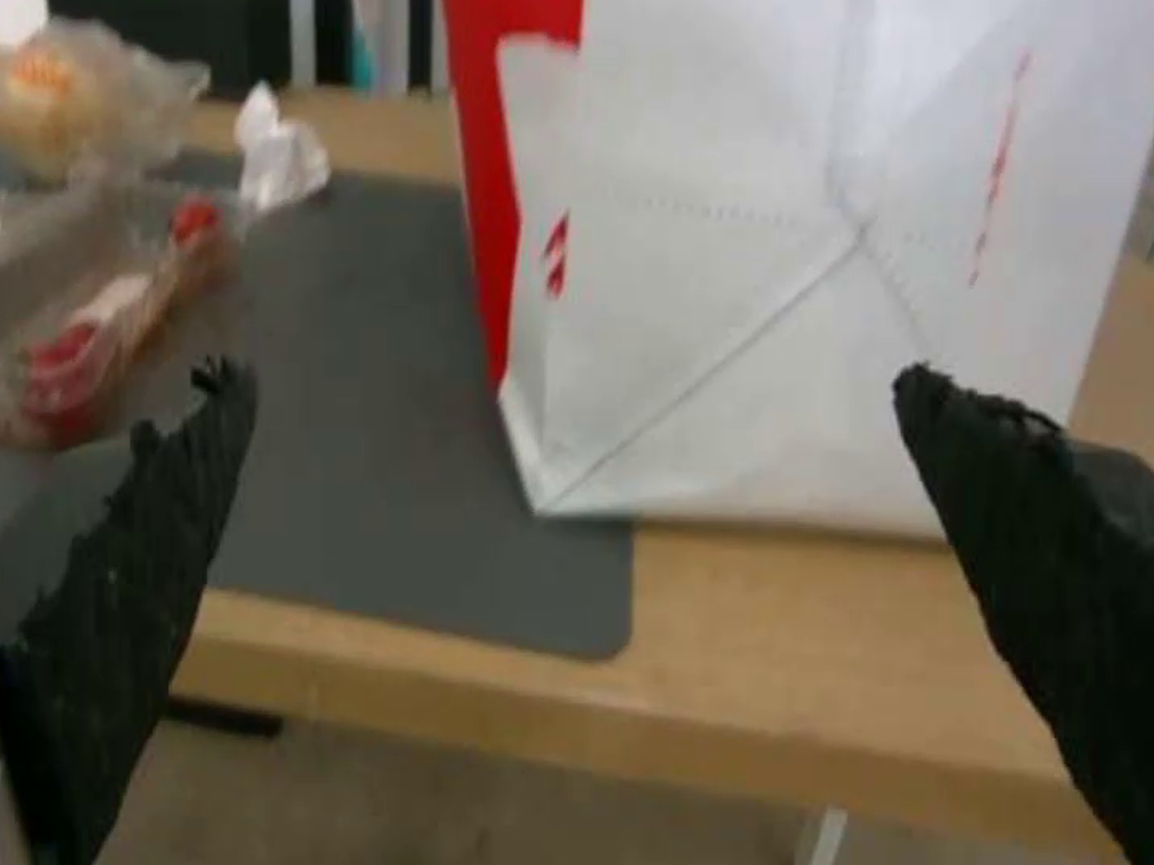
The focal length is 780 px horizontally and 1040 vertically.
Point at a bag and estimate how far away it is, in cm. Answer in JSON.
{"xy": [853, 135], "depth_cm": 25.4}
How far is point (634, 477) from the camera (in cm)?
29.9
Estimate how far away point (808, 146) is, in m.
0.256
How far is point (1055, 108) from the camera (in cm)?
25.6
